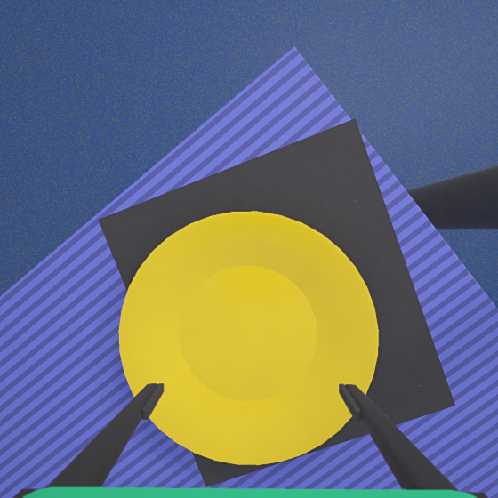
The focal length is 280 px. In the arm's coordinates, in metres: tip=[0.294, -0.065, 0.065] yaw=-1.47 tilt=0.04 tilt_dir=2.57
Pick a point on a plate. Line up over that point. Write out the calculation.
Plate: at (248, 336)
Going straight down, the gripper lands at: (254, 317)
Error right in the picture ≈ -0.005 m
Error up in the picture ≈ -0.017 m
Picture right, in the arm's axes = (cos(yaw), sin(yaw)) = (cos(-1.47), sin(-1.47)) = (0.101, -0.995)
Picture up, in the arm's axes = (-sin(yaw), cos(yaw)) = (0.995, 0.101)
Move = error right × picture right + error up × picture up = -0.005 × (0.101, -0.995) + (-0.017) × (0.995, 0.101) = (-0.017, 0.003) m
New position = tip + move = (0.294, -0.065) + (-0.017, 0.003) = (0.277, -0.062) m
Length of the move = √((-0.017)² + 0.003²) = 0.017 m
Lined up before moving (within 0.02 m)? 0.017 < 0.02, so yes
